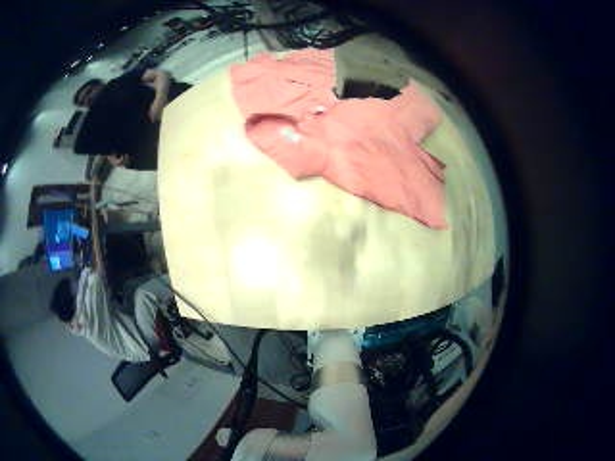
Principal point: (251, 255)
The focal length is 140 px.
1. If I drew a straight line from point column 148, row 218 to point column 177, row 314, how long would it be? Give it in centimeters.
About 123.3 cm.
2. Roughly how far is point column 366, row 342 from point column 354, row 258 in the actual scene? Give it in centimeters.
25.0 cm
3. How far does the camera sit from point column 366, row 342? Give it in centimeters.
Looks like 26.6 cm.
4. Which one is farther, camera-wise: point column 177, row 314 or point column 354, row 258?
Point column 177, row 314 lies farther out.
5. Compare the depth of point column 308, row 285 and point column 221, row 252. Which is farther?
Point column 221, row 252 is farther.
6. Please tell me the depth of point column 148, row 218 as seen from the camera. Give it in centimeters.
154.4 cm, roughly.
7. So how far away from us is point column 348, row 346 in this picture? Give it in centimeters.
20.7 cm from the camera.
